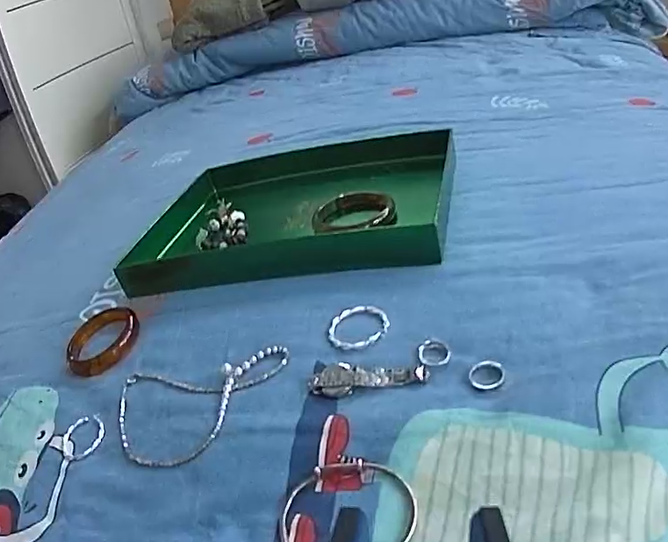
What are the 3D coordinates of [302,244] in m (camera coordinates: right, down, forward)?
(-0.025, -0.021, 0.421)

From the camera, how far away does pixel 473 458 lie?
0.252 m

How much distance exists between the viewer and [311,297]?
403 mm

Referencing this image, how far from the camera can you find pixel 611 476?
0.710 ft

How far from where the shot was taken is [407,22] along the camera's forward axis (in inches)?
51.23

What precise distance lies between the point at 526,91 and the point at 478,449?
680mm

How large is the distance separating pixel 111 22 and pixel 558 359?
85.22 inches

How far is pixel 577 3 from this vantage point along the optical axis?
3.868ft

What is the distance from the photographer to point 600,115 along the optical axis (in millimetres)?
627

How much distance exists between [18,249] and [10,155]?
39.69 inches

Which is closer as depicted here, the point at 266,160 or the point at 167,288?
the point at 167,288

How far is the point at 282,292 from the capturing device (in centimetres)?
42.1

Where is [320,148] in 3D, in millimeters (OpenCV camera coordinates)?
(-18, -141, 609)

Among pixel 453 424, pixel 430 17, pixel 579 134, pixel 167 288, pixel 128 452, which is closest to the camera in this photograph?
pixel 453 424

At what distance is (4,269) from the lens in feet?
2.518

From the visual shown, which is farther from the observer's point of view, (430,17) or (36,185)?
(36,185)

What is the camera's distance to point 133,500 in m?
0.297

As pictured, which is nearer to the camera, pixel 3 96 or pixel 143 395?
pixel 143 395

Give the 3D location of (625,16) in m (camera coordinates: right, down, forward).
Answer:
(0.720, -0.723, 1.171)

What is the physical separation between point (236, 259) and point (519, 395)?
0.853ft

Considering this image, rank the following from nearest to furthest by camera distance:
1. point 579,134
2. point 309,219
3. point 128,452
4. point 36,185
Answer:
point 128,452 < point 309,219 < point 579,134 < point 36,185

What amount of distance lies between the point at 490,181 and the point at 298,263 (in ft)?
0.693

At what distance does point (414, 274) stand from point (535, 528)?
22.0 centimetres
